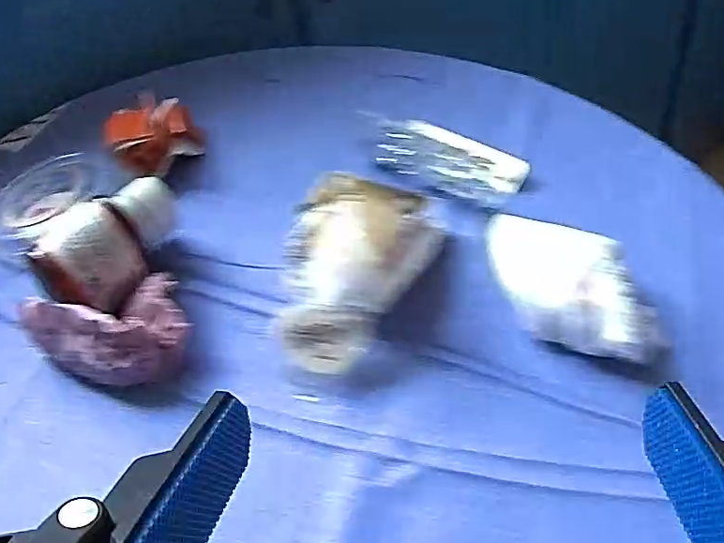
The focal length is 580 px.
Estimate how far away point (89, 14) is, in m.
0.368
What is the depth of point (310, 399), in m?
0.197
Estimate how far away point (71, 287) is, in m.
0.194
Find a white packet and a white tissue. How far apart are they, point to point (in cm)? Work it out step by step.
White packet: at (353, 265), depth ≈ 19.7 cm
White tissue: at (577, 294), depth ≈ 19.9 cm
Offset in the image plane ≈ 7.9 cm
Depth offset = 19.9 - 19.7 = 0.2 cm
Straight-line distance = √(offset in the image plane² + depth offset²) = √(7.9² + 0.2²) = 7.9 cm
